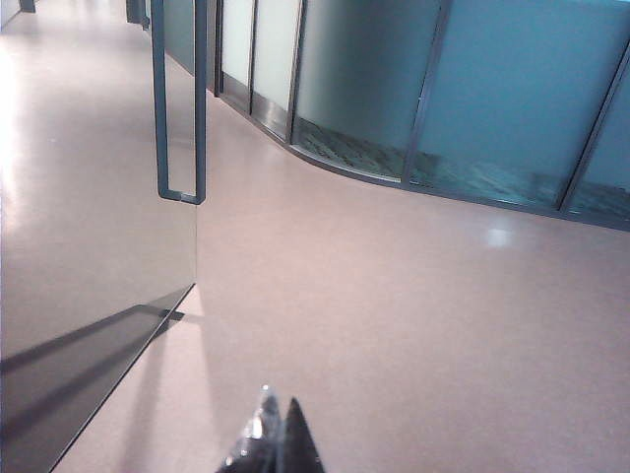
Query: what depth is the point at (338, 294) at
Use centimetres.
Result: 166 cm
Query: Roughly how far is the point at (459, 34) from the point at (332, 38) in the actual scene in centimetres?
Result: 69 cm
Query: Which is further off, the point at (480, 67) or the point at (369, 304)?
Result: the point at (480, 67)
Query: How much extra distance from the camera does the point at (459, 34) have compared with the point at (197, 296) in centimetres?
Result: 72 cm
